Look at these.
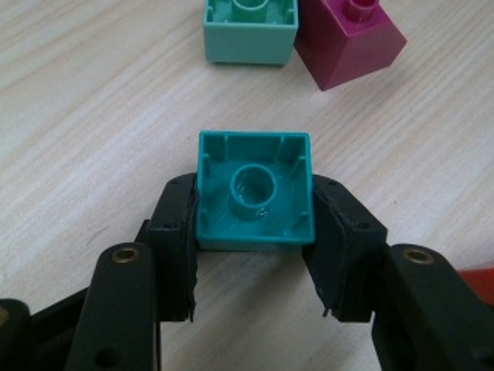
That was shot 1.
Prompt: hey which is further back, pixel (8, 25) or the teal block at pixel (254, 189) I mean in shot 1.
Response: It's pixel (8, 25).

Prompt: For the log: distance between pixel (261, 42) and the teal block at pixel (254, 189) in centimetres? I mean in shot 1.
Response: Close to 5.6cm.

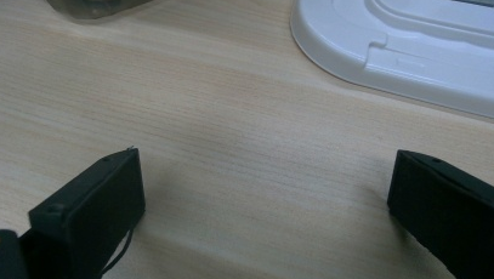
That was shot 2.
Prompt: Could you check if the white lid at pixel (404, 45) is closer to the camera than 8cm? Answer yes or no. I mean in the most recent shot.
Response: No

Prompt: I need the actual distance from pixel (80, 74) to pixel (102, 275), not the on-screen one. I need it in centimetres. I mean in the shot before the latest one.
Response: The distance is about 9.8cm.

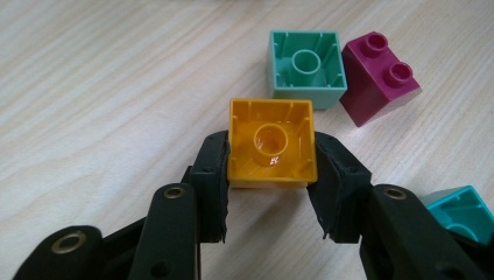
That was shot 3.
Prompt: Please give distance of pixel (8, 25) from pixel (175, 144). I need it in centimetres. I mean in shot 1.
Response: They're about 9.3cm apart.

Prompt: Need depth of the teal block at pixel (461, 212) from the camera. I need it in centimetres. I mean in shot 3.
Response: The depth is 9.9cm.

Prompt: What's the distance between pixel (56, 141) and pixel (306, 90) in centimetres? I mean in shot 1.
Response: roughly 9.7cm

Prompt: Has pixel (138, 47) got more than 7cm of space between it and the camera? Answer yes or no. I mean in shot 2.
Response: Yes

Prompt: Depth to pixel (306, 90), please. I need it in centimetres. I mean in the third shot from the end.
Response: Roughly 13.2cm from the viewpoint.

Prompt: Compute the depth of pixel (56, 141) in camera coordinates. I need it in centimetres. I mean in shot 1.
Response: 11.9cm or so.

